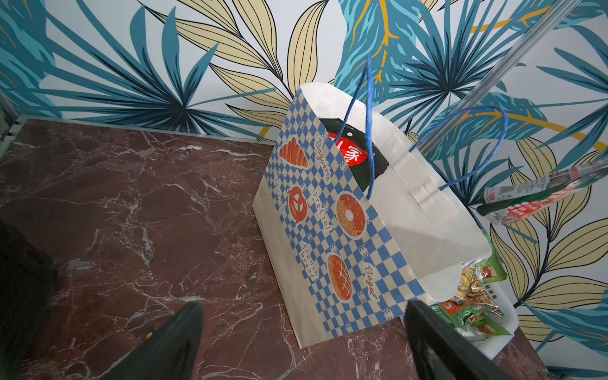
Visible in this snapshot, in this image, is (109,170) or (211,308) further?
(109,170)

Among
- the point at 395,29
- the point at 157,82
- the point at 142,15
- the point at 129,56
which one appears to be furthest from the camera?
the point at 395,29

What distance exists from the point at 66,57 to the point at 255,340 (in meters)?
0.57

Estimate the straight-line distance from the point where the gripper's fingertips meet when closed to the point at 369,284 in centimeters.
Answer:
14.8

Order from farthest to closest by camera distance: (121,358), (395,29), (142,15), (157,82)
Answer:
(395,29), (157,82), (142,15), (121,358)

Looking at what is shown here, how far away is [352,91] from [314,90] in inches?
12.70

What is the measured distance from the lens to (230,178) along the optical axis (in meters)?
0.51

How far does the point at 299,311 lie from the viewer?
13.87 inches

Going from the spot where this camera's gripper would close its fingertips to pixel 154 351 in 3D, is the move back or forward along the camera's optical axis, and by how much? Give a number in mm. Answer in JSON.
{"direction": "back", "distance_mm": 29}

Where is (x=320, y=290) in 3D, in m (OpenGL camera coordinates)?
(0.024, -0.132, -0.295)

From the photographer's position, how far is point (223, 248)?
1.352 ft

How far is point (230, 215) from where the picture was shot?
45.7cm

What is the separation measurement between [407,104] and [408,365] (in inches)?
26.51

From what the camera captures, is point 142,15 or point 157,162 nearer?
point 142,15

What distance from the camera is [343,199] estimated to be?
244 mm

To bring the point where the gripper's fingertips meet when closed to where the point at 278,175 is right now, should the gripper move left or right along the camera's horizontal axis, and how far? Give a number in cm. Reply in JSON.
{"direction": "left", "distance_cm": 4.4}

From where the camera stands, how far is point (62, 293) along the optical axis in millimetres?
296

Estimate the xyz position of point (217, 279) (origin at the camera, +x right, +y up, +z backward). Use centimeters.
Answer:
(-15.3, -15.0, -37.8)

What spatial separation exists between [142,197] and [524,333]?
3.501 ft

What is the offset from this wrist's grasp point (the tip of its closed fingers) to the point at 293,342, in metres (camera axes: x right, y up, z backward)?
(-0.018, -0.197, -0.272)

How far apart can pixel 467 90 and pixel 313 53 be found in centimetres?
59.2

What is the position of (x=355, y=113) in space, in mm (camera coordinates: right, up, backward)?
(89, 122, -364)

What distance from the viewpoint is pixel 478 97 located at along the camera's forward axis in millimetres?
732

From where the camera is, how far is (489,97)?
714 millimetres

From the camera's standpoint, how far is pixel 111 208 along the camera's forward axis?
0.38 metres

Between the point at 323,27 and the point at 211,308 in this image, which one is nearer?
the point at 211,308

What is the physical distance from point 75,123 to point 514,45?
1161 millimetres
